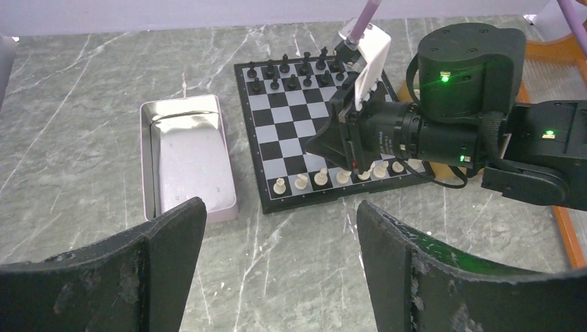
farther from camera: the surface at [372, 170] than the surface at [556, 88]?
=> No.
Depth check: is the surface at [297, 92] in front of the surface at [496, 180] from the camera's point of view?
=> No.
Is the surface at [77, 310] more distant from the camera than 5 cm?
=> Yes.
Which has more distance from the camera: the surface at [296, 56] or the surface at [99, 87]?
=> The surface at [296, 56].
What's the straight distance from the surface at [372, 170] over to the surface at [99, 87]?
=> About 47.9 cm.
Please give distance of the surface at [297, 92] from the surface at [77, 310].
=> About 49.8 cm.
